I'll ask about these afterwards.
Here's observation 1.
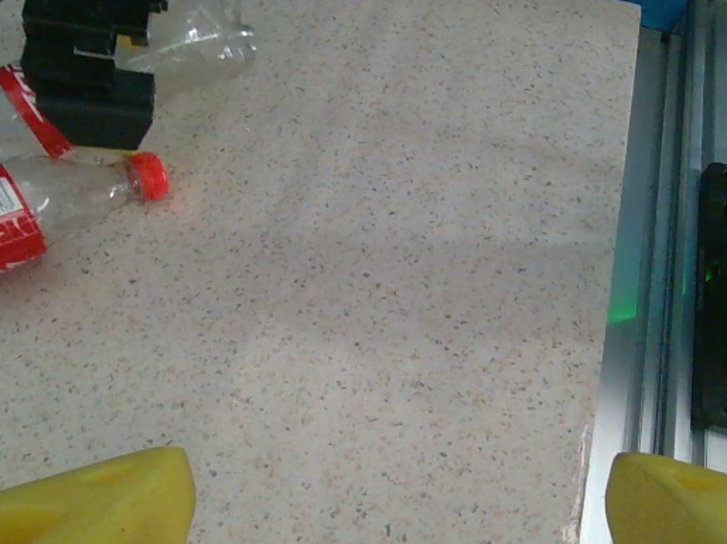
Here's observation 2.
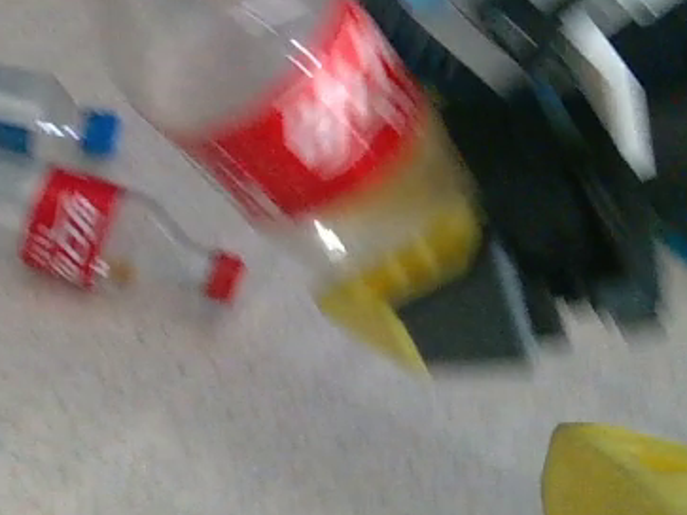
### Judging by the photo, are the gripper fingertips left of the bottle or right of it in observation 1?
right

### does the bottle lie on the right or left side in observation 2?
left

